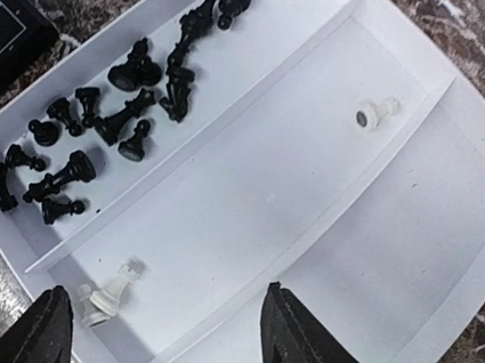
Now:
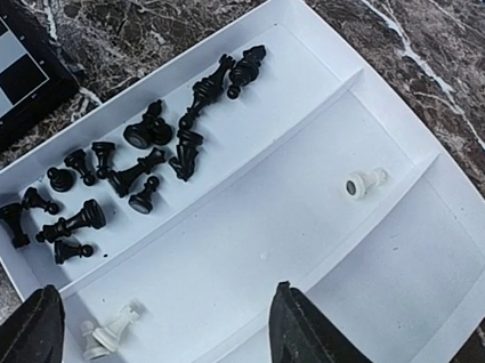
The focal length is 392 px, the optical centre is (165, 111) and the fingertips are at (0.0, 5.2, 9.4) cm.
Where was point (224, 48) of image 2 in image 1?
out of view
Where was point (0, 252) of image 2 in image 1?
out of view
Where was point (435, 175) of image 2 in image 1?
[451, 102]
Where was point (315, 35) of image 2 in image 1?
out of view
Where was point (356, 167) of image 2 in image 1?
[365, 97]
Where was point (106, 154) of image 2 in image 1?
[91, 100]
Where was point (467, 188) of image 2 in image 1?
out of view
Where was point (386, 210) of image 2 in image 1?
[401, 143]
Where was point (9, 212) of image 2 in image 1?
out of view
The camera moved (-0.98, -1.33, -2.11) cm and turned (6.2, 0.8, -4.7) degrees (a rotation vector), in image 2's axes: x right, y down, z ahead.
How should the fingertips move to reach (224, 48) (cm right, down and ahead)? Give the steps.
Match in image 1: out of view, so can't triangulate
Depth by eye ~ 27.5 cm
Right of the camera = (x - centre x) * depth / focal length = (224 - 165) * 27.5 / 392 = 4.1 cm
Down from the camera = (y - centre y) * depth / focal length = (48 - 111) * 27.5 / 392 = -4.4 cm
From the fingertips = (right, down, depth) - fingertips = (4.1, -4.4, 27.5) - (0.0, 5.2, 9.4) = (4.1, -9.6, 18.1) cm
Between the fingers? no
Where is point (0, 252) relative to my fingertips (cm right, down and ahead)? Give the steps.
Match in image 1: out of view, so can't triangulate
Depth by eye ~ 20.3 cm
Right of the camera ~ -9.5 cm
Down from the camera ~ 8.2 cm
From the fingertips = (right, down, depth) - fingertips = (-9.5, 8.2, 20.3) - (0.0, 5.2, 9.4) = (-9.5, 3.0, 10.9) cm
Between the fingers? no
